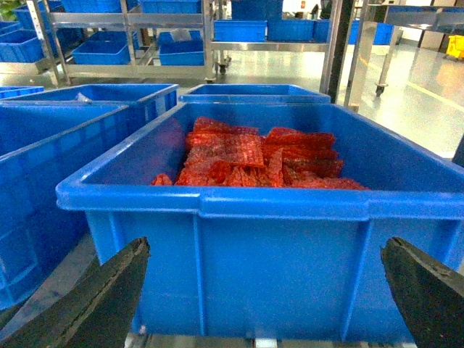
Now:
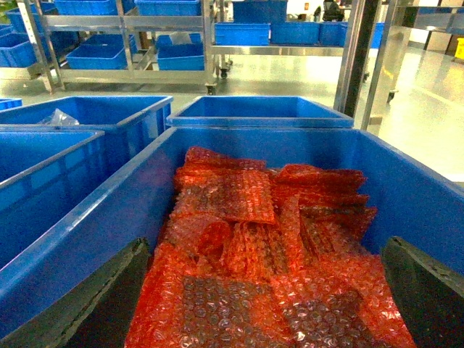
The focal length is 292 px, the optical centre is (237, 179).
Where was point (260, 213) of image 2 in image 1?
[253, 159]
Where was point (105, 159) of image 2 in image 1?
[127, 128]
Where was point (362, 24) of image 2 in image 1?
[340, 20]
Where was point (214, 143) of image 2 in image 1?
[217, 115]
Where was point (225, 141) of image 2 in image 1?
[225, 114]
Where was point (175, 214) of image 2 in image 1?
[188, 162]
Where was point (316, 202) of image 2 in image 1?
[296, 156]
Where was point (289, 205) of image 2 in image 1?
[275, 155]
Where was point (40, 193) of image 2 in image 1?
[89, 142]
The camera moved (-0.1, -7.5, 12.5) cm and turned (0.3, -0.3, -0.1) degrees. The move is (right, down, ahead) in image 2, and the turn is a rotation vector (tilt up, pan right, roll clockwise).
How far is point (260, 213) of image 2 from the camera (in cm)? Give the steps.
Match in image 1: (253, 159)
Lens distortion: small
Corrected for the turn = (253, 159) rotated by (-0.3, 0.3, 0.1) degrees = (255, 161)
Parallax in y = 161 - 213 = -52 px
Pixels from centre = 161 - 179 = -18 px
Depth = (focal length * move down - pixels from centre * move ahead) / parallax = (292 * (-7.5) - (-18) * 12.5) / (-52) = (-2190 - (-225)) / (-52) = -1965 / (-52) = 37.8 cm
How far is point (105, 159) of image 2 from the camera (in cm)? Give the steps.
Match in image 1: (127, 128)
Lens distortion: small
Corrected for the turn = (127, 128) rotated by (-0.3, 0.3, 0.1) degrees = (129, 129)
Parallax in y = 129 - 159 = -30 px
Pixels from centre = 129 - 179 = -50 px
Depth = (focal length * move down - pixels from centre * move ahead) / parallax = (292 * (-7.5) - (-50) * 12.5) / (-30) = (-2190 - (-625)) / (-30) = -1565 / (-30) = 52.2 cm
